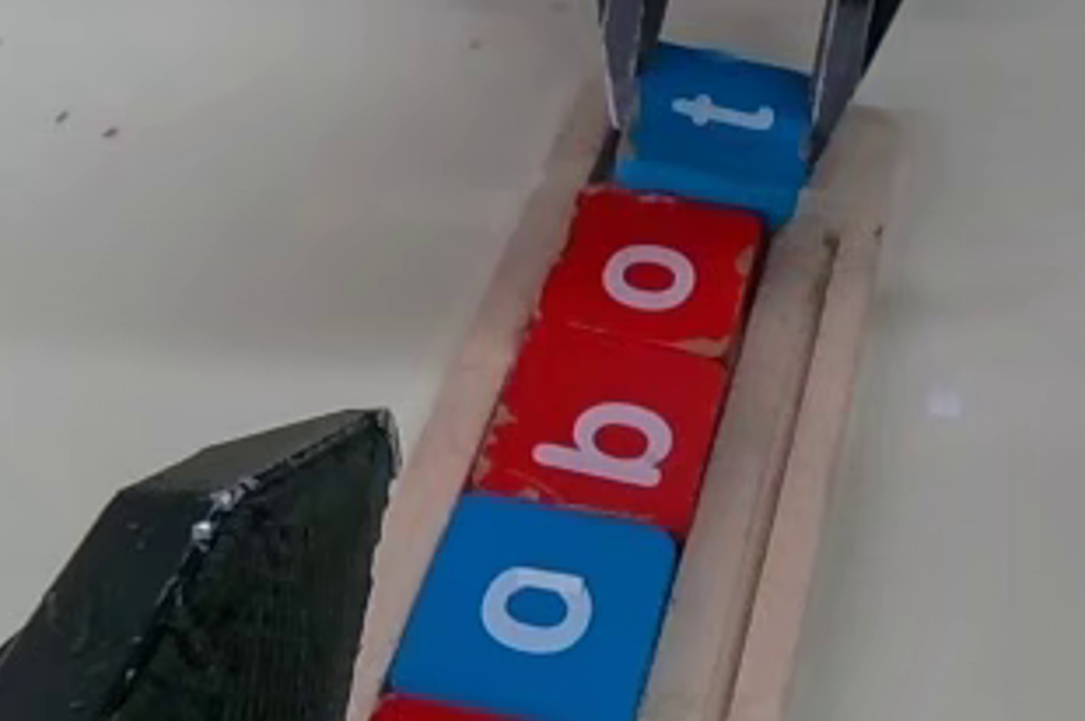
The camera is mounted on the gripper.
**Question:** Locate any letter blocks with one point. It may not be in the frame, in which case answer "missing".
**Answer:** column 582, row 537

